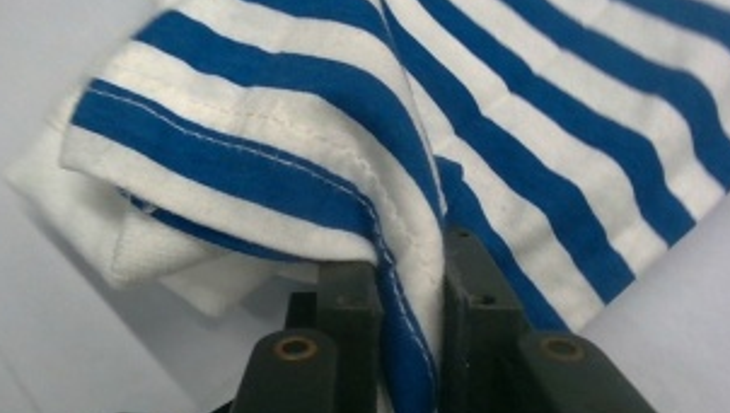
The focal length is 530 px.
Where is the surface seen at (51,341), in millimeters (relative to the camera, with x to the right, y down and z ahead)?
(-75, 32, 120)

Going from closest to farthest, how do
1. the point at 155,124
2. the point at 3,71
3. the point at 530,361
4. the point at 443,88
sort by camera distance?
the point at 530,361 < the point at 155,124 < the point at 443,88 < the point at 3,71

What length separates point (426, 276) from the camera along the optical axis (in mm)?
85

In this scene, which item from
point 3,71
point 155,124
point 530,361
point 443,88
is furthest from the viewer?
point 3,71

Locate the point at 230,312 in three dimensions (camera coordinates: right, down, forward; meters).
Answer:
(-0.030, 0.024, 0.116)

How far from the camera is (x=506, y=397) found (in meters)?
0.071

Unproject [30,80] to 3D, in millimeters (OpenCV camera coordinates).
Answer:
(-96, -36, 148)

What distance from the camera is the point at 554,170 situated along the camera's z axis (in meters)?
0.101

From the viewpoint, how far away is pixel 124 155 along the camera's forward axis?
0.285 feet

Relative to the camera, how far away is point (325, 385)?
61 millimetres

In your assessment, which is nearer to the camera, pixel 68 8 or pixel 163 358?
pixel 163 358

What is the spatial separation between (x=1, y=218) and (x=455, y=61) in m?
0.120

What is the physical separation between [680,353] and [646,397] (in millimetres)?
13

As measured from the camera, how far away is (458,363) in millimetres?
77

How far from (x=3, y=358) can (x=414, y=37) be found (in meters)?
0.123

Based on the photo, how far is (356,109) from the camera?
91mm

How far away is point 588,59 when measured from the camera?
0.113 m

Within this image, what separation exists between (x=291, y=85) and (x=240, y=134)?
0.013 meters

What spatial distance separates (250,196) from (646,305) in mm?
96

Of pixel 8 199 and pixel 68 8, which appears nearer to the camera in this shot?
pixel 8 199

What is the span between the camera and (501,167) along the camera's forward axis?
10.4 cm

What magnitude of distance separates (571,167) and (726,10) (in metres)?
0.045
